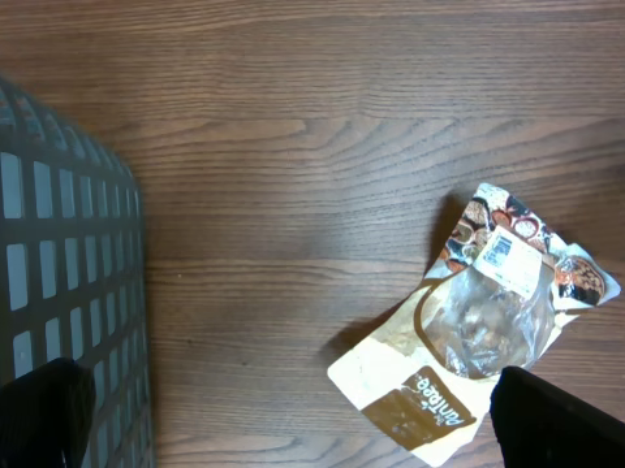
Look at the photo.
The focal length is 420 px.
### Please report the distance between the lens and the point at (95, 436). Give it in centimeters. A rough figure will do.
22

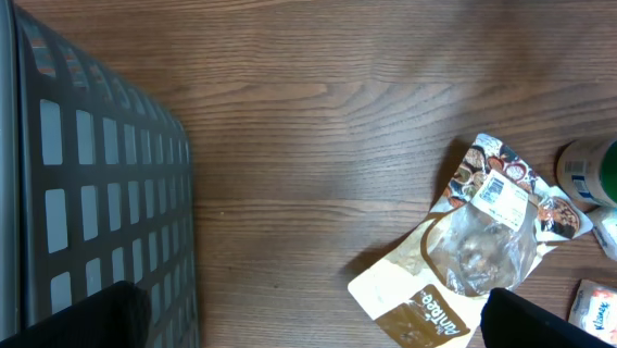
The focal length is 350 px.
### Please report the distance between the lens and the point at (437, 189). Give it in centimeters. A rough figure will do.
37

